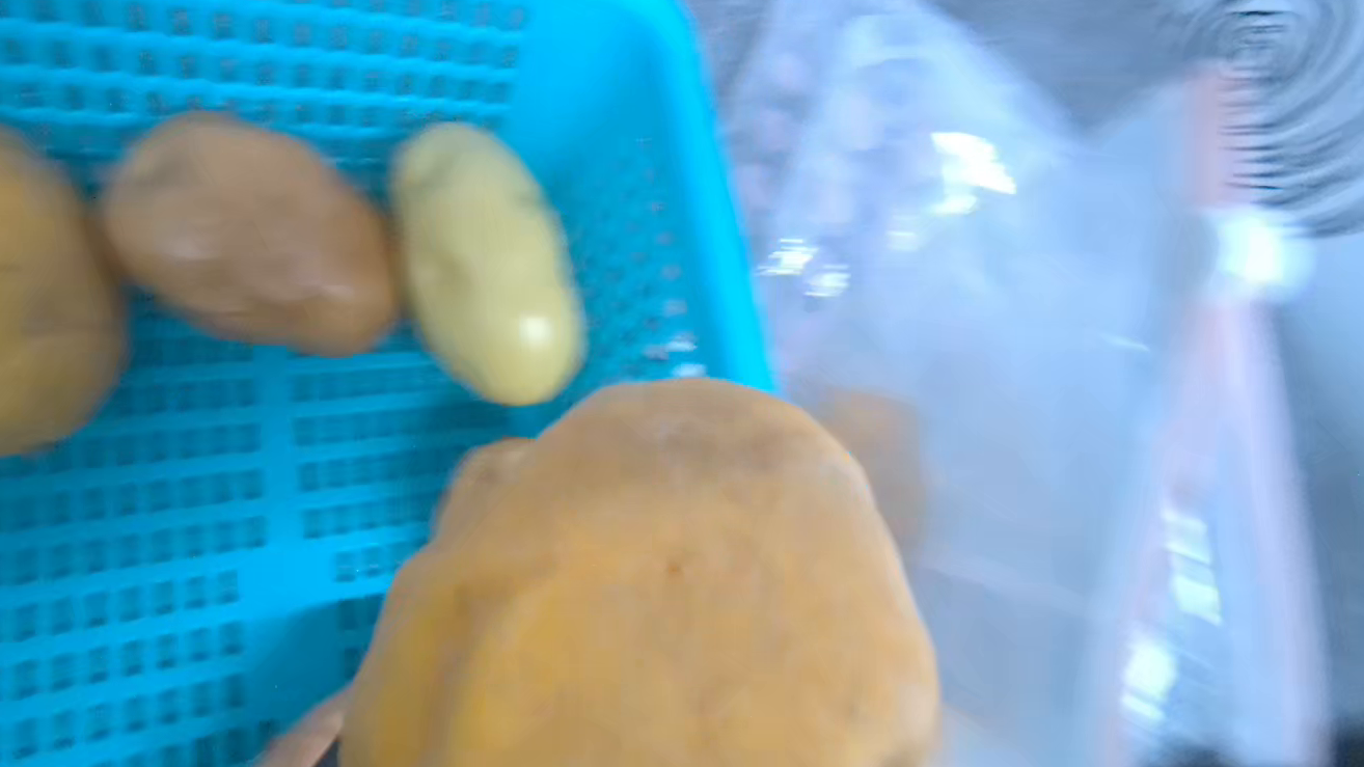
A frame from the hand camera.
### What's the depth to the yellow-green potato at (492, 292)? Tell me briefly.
From the viewpoint of this photo, the yellow-green potato at (492, 292) is 22.3 cm away.

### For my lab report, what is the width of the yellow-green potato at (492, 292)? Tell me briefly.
In reality, the yellow-green potato at (492, 292) is 5.4 cm wide.

